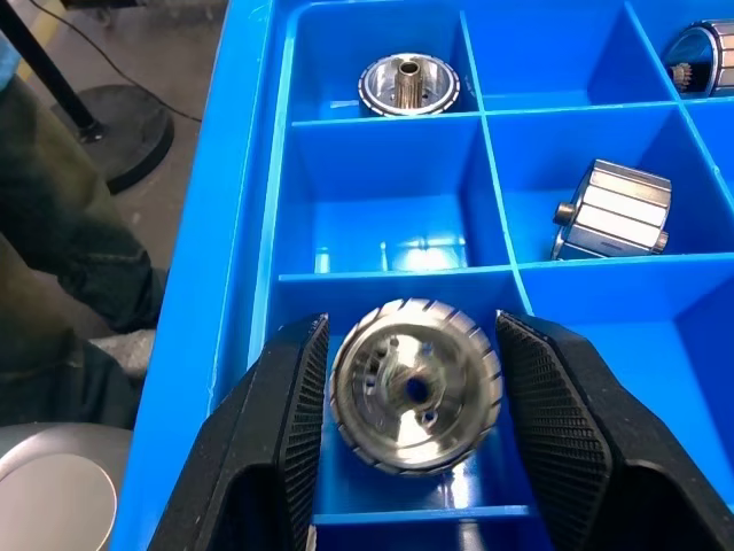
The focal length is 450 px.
[request] How much more distant from the viewpoint is the spot at column 216, row 131 than the spot at column 431, row 296?
a) 23 millimetres
b) 48 millimetres
[reply] a
[request] Can you measure the spot at column 432, row 342 to the spot at column 672, row 242?
a) 87 millimetres
b) 145 millimetres
[reply] a
[request] distance from camera to the spot at column 372, row 204?
a) 324 millimetres
b) 79 millimetres
c) 160 millimetres
d) 655 millimetres
[reply] c
[request] Depth of the spot at column 234, row 493 from the viewer?
a) 56 millimetres
b) 32 millimetres
[reply] a
